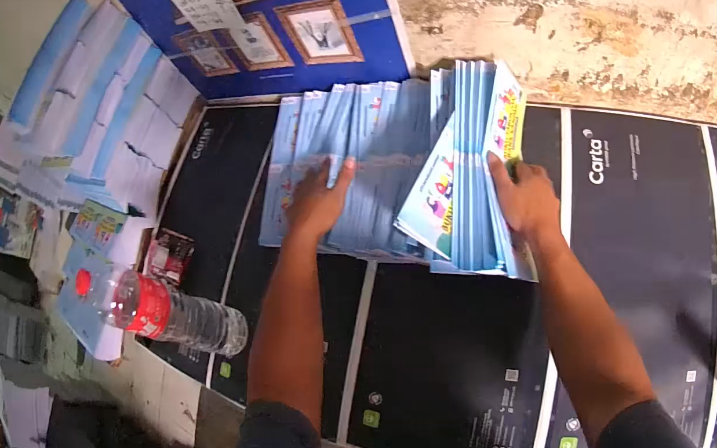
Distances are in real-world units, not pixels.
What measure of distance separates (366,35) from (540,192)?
1.212ft

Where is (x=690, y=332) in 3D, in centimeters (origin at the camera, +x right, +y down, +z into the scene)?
(46.5, 17.7, 33.3)

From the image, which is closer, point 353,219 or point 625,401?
point 625,401

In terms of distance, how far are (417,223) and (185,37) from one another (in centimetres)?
63.2

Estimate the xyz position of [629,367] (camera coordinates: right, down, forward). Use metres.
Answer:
(0.240, 0.144, 0.242)

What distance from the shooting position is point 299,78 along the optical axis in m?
0.675

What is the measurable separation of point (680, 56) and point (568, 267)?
38.3cm

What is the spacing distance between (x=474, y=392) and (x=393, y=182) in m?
0.329

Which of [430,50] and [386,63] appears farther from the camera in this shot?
[386,63]

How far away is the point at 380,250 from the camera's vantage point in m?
0.502

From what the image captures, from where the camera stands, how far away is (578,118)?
1.639 ft

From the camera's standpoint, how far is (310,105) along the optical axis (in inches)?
26.17

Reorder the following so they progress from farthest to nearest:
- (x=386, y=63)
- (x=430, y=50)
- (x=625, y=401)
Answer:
1. (x=386, y=63)
2. (x=430, y=50)
3. (x=625, y=401)

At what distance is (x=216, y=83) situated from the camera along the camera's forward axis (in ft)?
2.493

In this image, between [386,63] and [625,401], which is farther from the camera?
[386,63]

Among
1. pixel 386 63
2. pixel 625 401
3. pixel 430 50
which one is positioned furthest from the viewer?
pixel 386 63

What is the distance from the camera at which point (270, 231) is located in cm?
62.1

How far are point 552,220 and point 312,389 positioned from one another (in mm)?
340

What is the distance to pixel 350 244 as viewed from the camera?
524 mm

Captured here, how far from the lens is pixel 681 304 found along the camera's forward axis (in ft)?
1.151

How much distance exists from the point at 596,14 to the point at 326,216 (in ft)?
1.518

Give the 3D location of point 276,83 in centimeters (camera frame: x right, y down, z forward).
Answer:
(-18.6, -29.1, 71.3)

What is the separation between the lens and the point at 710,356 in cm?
30.2
